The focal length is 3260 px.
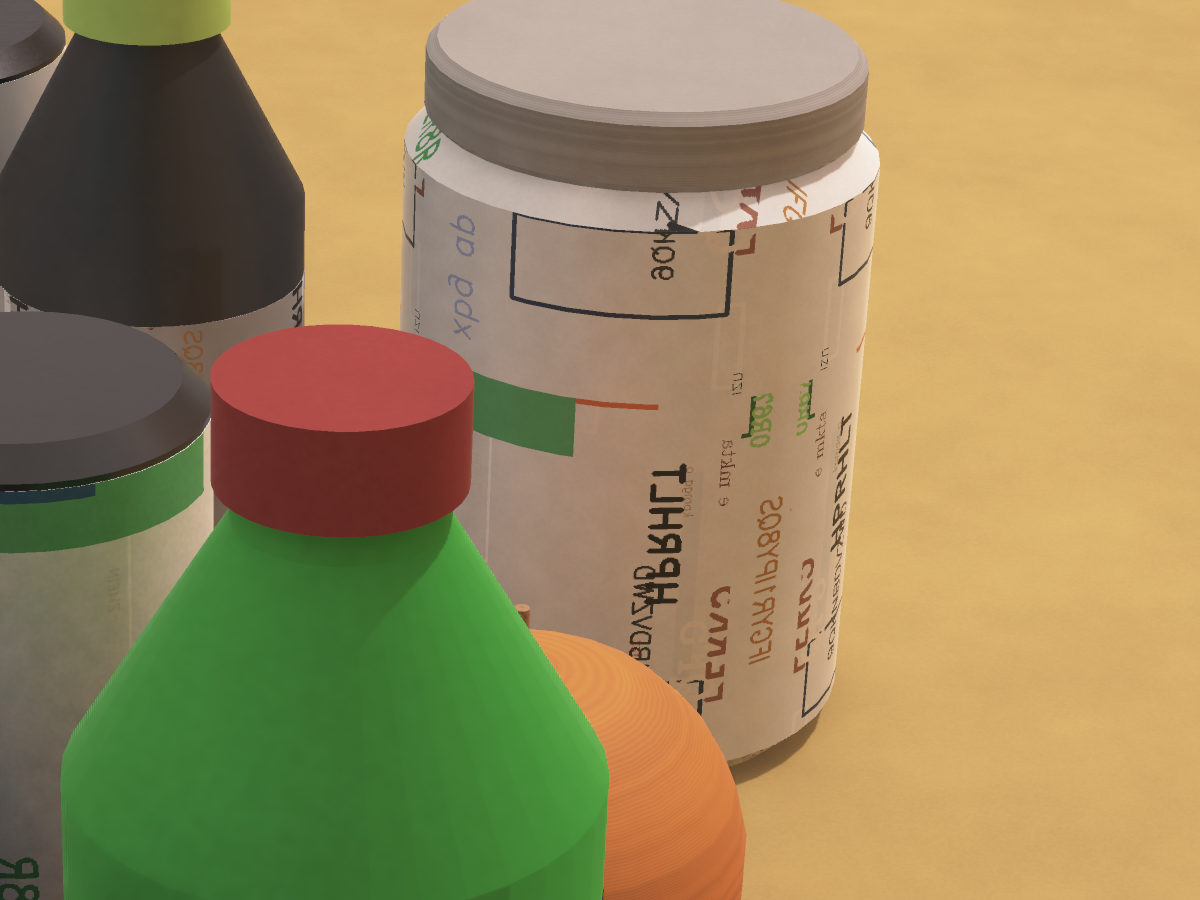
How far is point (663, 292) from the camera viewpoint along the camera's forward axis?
22.41 inches

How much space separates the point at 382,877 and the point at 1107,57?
0.72m

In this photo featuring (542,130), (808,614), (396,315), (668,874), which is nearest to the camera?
(668,874)

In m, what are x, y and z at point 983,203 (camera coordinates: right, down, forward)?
(0.107, -0.069, 0.910)

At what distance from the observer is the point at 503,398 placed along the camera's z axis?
585mm

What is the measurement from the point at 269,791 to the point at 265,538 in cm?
2.8

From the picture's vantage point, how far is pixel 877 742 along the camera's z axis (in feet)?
2.09

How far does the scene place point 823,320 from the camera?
1.930 ft

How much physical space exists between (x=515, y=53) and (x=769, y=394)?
3.01 inches

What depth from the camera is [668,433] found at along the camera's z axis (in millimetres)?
581

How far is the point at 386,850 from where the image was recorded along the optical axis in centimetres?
36.5

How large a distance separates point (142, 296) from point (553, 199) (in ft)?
0.25

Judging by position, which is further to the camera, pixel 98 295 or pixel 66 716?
pixel 98 295

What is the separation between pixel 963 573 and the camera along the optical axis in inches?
27.71

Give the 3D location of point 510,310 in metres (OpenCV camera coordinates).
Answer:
(-0.016, -0.025, 0.577)

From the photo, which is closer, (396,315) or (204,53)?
(204,53)

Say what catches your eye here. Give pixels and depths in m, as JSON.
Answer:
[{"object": "jar", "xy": [655, 326], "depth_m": 0.572}]

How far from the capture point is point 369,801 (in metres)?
0.36
